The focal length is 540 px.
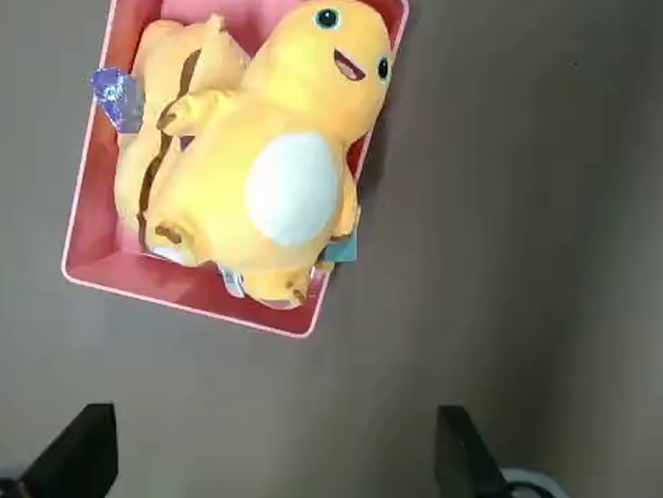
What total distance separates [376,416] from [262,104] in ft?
1.346

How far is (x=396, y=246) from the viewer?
0.608 metres

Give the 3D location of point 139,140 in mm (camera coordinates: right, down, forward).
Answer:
(-161, -91, 446)

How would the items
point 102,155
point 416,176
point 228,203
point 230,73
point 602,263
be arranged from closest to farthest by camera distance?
point 228,203 < point 230,73 < point 102,155 < point 416,176 < point 602,263

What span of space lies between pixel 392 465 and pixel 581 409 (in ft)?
0.787

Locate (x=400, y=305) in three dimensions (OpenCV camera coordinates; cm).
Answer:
(7.8, 6.4, 62.4)

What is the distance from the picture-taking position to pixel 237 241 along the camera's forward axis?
39.4 centimetres

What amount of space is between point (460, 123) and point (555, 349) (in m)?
0.291

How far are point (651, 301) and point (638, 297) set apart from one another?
0.056 feet

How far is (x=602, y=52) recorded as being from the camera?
579 mm

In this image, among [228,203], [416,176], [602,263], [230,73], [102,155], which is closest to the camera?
[228,203]

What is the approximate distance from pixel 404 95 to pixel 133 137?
280 millimetres

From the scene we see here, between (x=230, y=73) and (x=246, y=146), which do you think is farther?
(x=230, y=73)

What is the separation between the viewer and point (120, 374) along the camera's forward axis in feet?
2.016

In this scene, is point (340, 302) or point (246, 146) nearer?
point (246, 146)

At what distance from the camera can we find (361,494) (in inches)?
26.61

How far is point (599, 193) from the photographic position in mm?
614

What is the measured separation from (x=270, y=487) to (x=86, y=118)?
18.80 inches

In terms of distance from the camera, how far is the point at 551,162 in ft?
1.972

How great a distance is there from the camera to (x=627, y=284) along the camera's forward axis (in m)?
0.642

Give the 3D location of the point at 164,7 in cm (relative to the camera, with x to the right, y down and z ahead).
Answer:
(-16.8, -24.2, 53.0)

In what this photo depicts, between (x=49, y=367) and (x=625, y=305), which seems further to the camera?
(x=625, y=305)

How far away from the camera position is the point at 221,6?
0.535m
